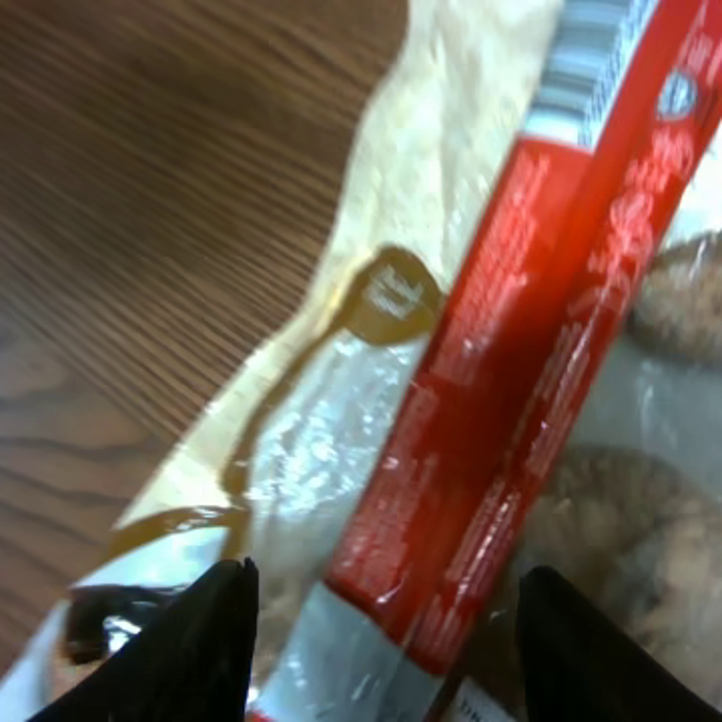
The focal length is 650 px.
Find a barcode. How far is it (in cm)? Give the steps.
Location: (568, 87)
Edges: (550, 53), (622, 78)
Size in pixels = sqrt((622 - 550)**2 + (78 - 53)**2) = 76 px
True size ~ 1.3 cm
Depth = focal length * true size / size in pixels = 650 * 1.3 / 76 = 11.1 cm
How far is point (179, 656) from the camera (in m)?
0.066
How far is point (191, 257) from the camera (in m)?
0.171
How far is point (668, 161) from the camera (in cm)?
10.1
